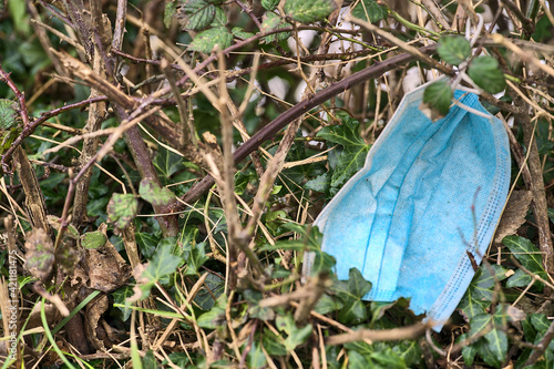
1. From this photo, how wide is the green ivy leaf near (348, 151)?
Probably around 5 cm.
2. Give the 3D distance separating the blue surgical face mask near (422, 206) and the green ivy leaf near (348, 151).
The distance is about 7 cm.
